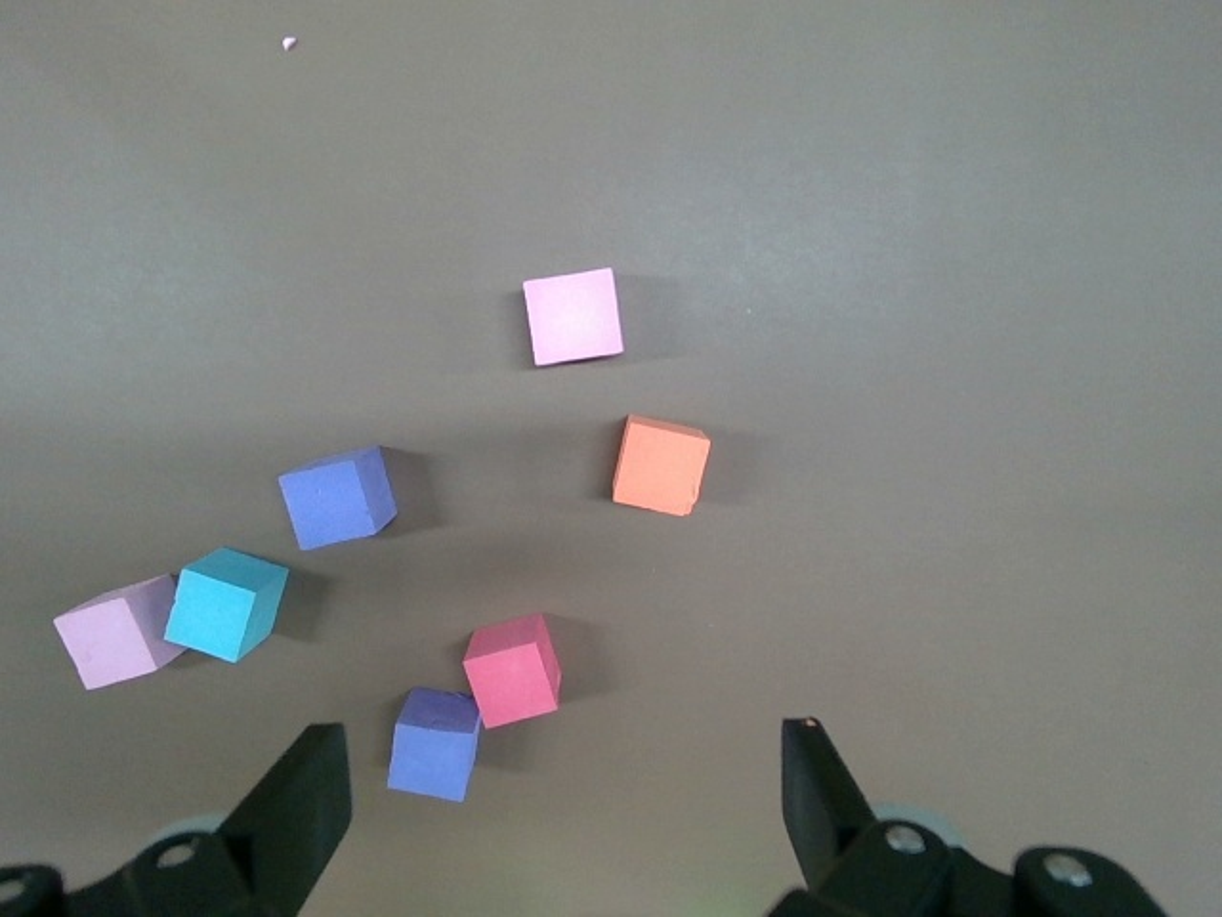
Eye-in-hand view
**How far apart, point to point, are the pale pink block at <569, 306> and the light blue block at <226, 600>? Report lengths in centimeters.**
Approximately 34.0 cm

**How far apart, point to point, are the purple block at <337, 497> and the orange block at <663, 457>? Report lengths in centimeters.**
Approximately 24.1 cm

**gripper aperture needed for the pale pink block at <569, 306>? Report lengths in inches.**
Approximately 2.5 in

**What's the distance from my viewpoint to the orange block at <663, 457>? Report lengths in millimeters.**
Approximately 531 mm

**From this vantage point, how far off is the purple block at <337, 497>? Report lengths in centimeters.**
Approximately 54.1 cm

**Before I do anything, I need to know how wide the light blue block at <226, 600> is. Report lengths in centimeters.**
Approximately 7.7 cm

